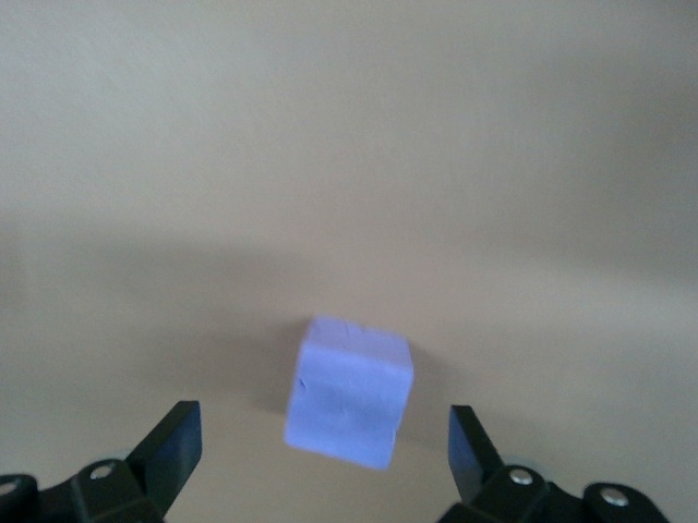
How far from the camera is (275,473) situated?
0.292m

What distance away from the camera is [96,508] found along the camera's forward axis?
0.088m

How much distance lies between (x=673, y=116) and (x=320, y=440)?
0.916 feet

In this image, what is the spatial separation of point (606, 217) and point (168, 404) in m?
0.311

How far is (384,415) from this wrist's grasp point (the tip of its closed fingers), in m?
0.071

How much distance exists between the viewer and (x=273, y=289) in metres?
0.273

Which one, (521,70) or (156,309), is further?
(156,309)

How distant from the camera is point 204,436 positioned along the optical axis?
291 mm

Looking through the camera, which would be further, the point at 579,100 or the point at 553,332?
the point at 553,332

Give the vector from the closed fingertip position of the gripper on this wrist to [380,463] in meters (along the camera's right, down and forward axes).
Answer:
(0.026, 0.048, 0.070)

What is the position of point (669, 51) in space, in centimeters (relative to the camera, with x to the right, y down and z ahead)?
(18.3, -12.4, 24.3)

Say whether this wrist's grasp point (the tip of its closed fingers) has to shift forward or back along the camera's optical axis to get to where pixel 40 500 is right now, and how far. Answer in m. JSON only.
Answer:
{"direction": "back", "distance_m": 0.065}

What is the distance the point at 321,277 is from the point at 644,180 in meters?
0.206

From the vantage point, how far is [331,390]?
0.225 metres

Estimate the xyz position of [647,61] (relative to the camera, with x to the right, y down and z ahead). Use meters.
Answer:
(0.172, -0.119, 0.244)

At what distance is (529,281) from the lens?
0.266 metres

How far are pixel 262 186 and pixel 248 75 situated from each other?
6.6cm

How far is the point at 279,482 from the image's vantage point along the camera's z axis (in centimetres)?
29.3

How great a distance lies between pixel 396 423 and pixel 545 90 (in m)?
0.211

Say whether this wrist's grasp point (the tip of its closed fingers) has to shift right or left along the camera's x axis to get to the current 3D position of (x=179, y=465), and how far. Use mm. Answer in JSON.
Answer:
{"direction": "left", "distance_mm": 44}

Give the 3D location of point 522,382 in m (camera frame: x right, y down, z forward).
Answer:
(0.112, 0.077, 0.277)

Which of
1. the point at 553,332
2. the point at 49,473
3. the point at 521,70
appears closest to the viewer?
the point at 521,70

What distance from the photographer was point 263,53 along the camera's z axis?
251 millimetres

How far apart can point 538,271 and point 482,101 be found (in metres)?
0.110

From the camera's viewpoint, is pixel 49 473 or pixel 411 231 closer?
pixel 411 231

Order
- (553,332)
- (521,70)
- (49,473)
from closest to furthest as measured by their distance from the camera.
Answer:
(521,70), (553,332), (49,473)

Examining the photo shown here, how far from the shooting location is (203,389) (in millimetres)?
285
